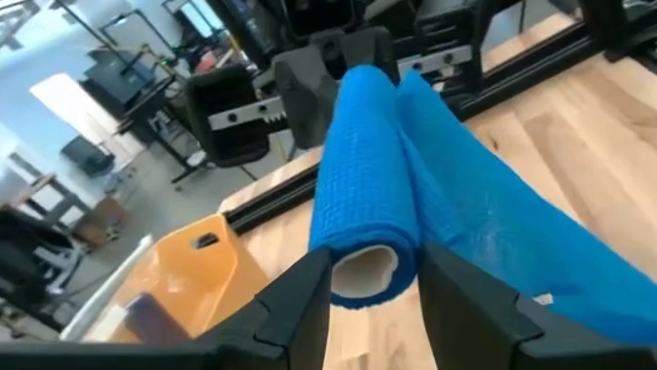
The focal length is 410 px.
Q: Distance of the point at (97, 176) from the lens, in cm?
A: The camera is 455.8 cm from the point at (97, 176).
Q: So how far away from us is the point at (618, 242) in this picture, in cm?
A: Estimated at 31.9 cm.
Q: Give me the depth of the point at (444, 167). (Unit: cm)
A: Close to 14.9 cm.
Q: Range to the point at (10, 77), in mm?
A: 4345 mm or so.
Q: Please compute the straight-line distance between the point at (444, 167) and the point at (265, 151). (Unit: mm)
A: Best guess: 158 mm.
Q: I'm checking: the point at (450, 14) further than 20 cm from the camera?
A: yes
